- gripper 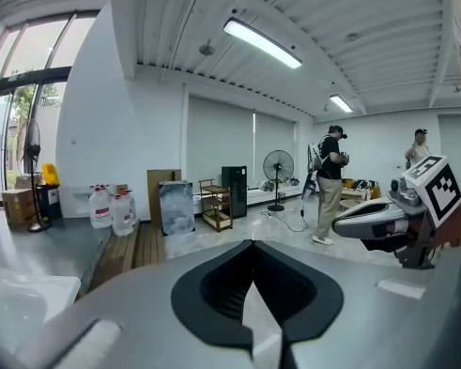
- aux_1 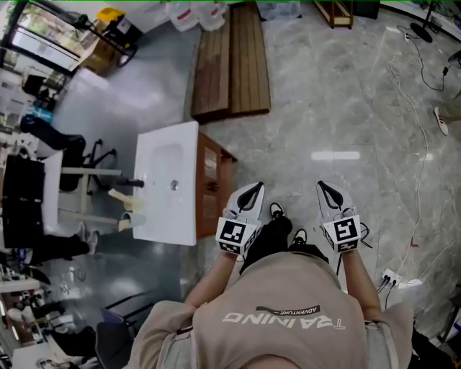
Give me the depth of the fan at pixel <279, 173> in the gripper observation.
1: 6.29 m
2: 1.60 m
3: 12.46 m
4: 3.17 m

4

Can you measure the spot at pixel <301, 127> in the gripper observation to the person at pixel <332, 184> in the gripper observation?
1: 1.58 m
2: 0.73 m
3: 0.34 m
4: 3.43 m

4

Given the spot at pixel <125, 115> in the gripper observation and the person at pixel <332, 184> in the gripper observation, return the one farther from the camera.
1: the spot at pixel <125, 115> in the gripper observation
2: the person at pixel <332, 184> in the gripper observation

1

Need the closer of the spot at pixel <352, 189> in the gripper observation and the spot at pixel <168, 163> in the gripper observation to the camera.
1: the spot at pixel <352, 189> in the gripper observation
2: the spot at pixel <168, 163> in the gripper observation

2

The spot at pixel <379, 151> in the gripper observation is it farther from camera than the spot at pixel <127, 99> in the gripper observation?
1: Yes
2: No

1

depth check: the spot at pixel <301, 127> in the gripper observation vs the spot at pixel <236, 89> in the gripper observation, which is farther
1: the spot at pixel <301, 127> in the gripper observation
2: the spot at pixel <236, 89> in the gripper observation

1

